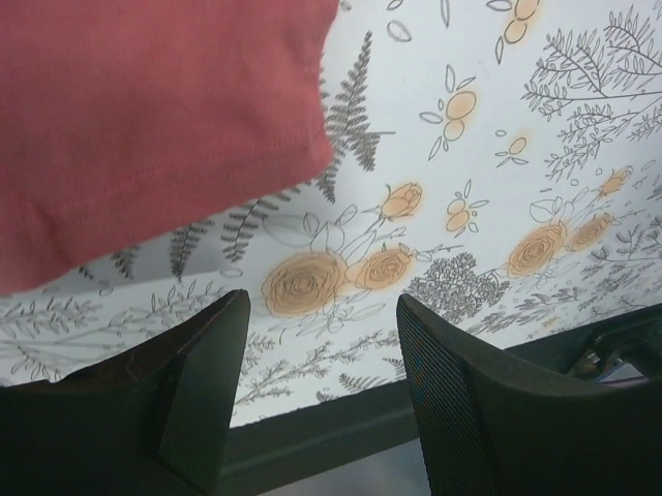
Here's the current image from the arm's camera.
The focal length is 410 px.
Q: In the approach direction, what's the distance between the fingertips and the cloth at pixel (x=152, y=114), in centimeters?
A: 2 centimeters
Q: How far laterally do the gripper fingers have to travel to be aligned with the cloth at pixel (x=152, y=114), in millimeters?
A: 45 millimeters to the left
